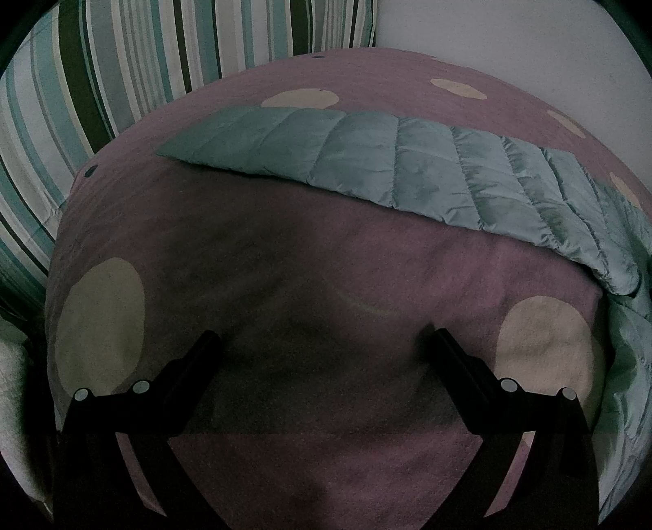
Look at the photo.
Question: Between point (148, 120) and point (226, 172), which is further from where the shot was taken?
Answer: point (148, 120)

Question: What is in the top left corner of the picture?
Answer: Striped fabric

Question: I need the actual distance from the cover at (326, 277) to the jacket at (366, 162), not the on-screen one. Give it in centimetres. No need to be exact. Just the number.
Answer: 9

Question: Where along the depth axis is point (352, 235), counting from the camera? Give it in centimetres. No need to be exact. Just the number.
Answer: 13

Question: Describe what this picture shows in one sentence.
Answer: A two-fingered gripper is held over a dusky pink fabric surface with pale spots, with a quilted light blue-green item lying across it and striped fabric behind.

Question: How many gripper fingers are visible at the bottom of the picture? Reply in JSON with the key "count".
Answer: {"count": 2}

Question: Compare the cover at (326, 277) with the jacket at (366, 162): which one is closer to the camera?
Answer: cover

